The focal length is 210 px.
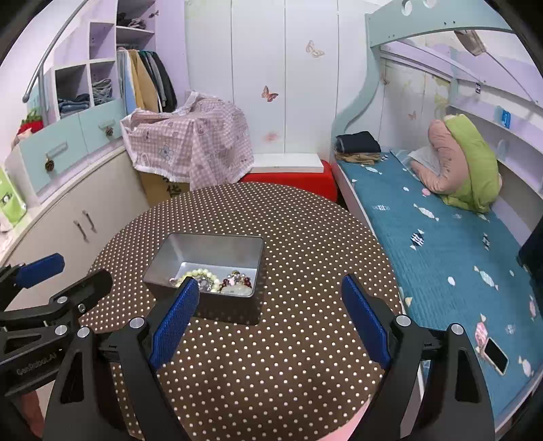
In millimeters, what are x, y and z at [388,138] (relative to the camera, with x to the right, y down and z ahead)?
(1041, -755, 1480)

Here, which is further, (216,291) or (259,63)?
(259,63)

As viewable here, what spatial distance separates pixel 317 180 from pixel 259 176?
414 millimetres

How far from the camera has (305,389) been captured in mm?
175

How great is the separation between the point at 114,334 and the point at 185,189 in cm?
114.3

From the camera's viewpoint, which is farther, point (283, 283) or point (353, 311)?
point (283, 283)

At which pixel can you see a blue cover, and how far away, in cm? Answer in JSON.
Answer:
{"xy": [441, 237], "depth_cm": 73.7}

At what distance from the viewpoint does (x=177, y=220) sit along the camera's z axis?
434 mm

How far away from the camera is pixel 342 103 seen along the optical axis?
1377 mm

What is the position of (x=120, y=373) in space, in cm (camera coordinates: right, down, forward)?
(-19.4, 19.5, 17.2)

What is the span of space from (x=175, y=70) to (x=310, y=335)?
1.814m

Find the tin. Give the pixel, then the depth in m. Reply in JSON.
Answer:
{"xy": [176, 249], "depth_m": 0.308}

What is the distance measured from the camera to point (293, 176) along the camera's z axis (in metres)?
1.439

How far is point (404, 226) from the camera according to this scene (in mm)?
824

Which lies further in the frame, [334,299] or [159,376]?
[334,299]

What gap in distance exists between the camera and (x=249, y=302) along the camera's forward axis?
0.211 meters

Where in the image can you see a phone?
(495, 356)

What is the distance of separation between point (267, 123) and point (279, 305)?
5.169 ft

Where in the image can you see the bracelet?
[200,273]

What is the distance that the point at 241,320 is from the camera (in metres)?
0.242

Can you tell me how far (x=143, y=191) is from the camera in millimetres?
1128
